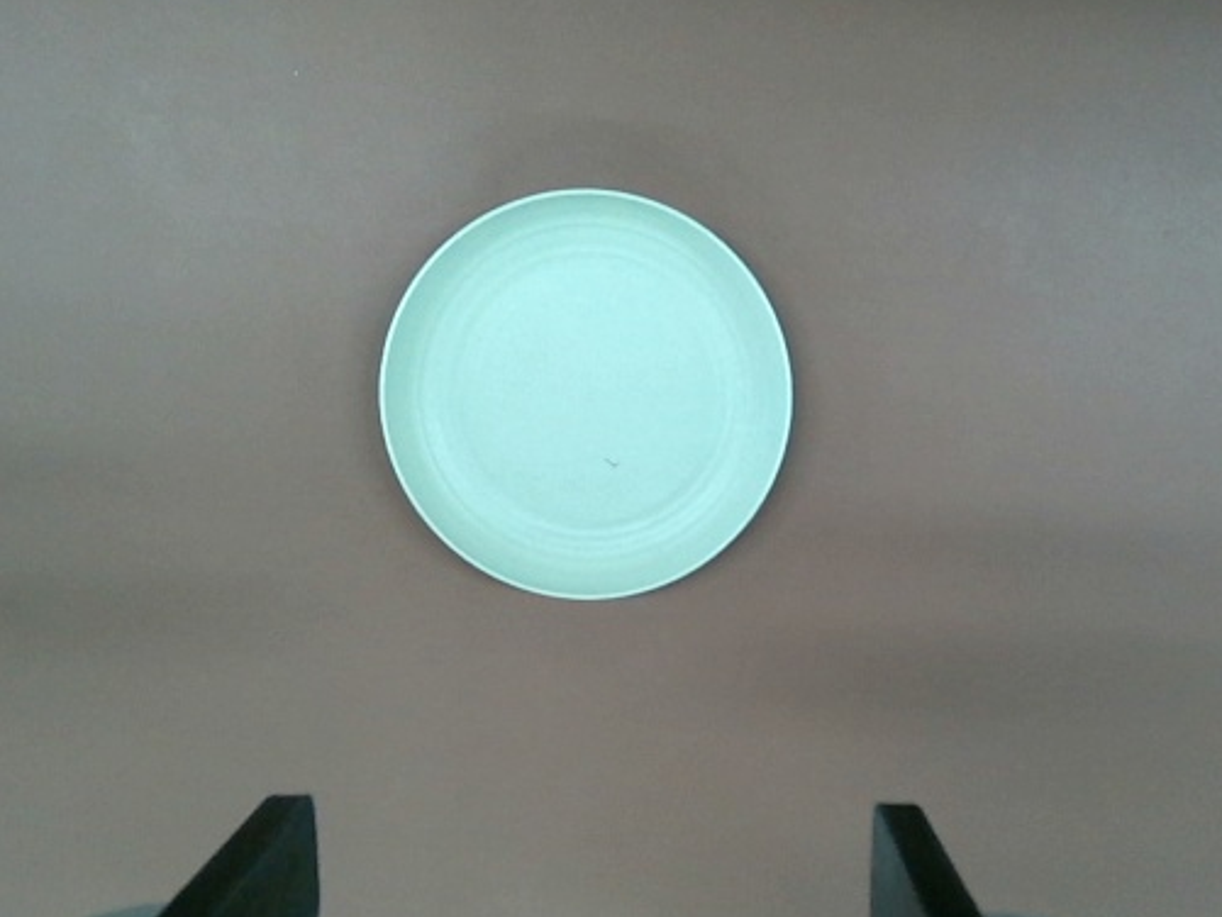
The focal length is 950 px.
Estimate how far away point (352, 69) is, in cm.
50.7
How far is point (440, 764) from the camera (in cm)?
57.4
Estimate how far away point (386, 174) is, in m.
0.517
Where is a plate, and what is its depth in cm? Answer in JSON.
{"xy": [586, 388], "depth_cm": 53.7}
